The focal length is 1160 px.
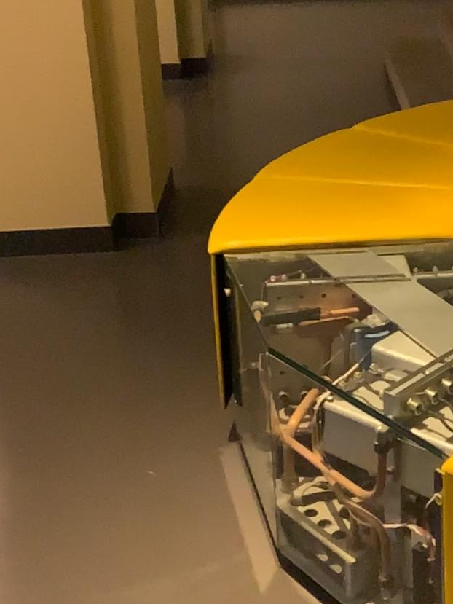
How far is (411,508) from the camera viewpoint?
1951 mm

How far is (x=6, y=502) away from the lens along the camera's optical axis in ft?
8.58

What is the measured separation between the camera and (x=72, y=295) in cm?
367

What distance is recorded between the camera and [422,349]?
2130 mm

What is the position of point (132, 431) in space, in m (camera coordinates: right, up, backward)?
(-0.23, -0.32, -2.87)

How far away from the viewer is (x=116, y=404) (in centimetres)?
300

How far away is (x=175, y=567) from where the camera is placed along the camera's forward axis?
2.36 meters

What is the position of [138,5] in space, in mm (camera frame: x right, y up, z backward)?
(-323, 1080, -4192)

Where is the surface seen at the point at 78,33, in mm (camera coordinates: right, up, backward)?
(-477, 863, -3704)

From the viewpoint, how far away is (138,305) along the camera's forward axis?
3568 millimetres

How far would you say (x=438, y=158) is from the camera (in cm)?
300

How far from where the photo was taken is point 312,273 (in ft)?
8.30
